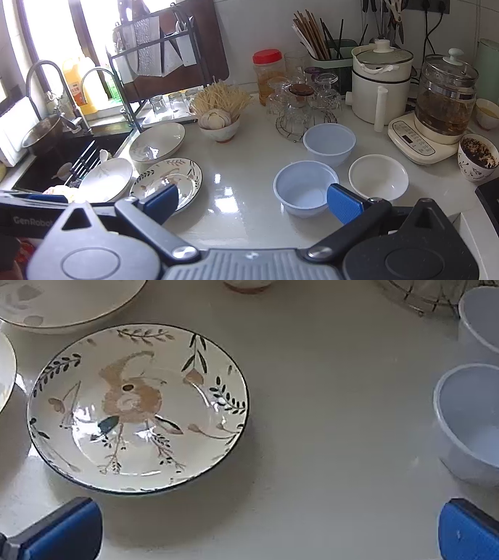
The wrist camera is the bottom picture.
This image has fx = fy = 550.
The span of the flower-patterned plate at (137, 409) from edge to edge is 0.184 meters.
